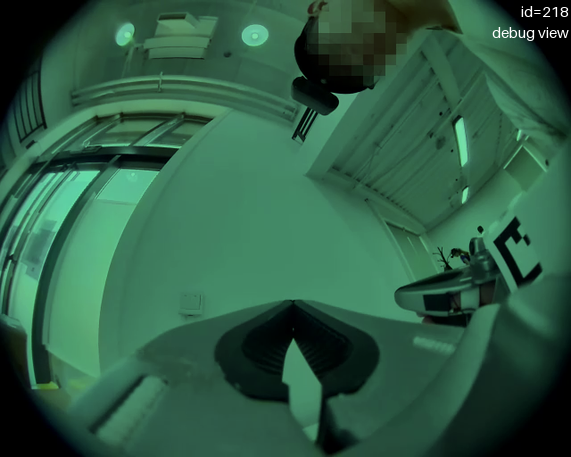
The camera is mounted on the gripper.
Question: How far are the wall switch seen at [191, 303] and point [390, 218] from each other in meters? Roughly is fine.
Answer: ~2.99 metres

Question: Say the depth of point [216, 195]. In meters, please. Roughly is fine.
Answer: ~0.72 metres

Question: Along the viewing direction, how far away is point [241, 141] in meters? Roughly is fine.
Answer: ~1.27 metres

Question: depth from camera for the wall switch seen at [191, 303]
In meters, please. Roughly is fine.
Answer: ~0.37 metres

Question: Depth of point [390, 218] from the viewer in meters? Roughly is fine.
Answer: ~2.25 metres

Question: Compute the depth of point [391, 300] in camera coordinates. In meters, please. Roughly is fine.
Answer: ~0.84 metres

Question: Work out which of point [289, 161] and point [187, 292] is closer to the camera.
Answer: Point [187, 292]

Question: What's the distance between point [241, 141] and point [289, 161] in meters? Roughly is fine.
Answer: ~0.58 metres

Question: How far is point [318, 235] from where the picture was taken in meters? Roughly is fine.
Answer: ~0.89 metres

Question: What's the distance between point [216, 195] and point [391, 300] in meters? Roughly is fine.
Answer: ~1.43 metres

